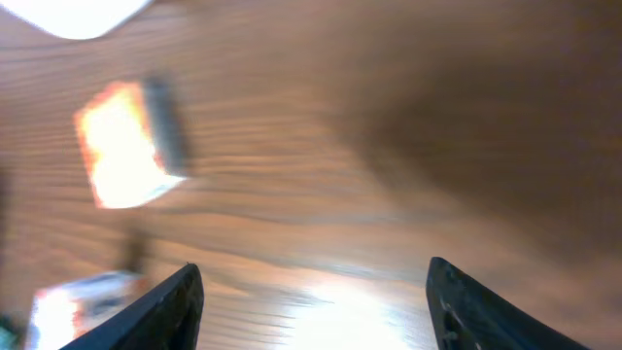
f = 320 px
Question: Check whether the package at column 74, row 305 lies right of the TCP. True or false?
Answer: False.

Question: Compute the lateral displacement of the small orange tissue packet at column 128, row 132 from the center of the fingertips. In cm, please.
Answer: I'd say 11.9 centimeters to the left.

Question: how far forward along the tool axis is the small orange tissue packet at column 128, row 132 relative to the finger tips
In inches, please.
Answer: Approx. 5.0 inches.

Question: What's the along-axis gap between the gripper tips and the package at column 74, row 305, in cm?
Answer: 6.2 centimeters ahead.

